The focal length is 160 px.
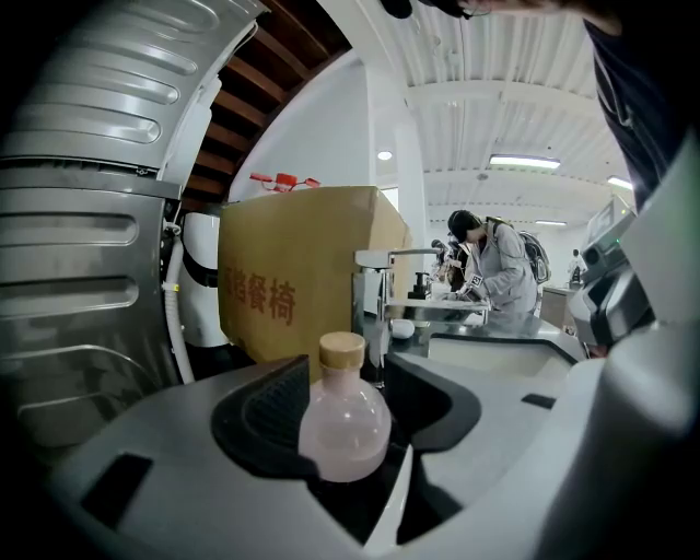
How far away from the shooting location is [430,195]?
3697 mm

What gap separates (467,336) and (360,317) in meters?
0.316

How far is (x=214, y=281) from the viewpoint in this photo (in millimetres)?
737

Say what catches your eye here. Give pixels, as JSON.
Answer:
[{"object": "bottle", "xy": [343, 421]}, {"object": "ribbed metal panel", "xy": [78, 218]}, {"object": "person", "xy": [498, 269]}]

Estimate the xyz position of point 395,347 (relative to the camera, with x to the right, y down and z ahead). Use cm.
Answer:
(9.2, 13.6, 30.8)

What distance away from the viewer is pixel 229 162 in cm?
116.8

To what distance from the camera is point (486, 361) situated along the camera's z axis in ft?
0.786

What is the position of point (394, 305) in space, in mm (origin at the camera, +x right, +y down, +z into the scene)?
(50, 29, 177)

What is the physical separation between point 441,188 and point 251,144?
3809 millimetres

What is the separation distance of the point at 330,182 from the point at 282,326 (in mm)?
915

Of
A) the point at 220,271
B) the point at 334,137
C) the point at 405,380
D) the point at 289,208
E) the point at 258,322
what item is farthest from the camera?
the point at 334,137

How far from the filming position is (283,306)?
31.8 centimetres

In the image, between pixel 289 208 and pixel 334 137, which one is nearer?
pixel 289 208

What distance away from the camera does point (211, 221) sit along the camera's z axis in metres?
0.686

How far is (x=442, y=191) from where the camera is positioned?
3431mm

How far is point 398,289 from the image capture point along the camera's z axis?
45.4cm

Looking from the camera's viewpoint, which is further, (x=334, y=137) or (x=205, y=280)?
(x=334, y=137)

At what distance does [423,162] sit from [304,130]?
7.904 ft
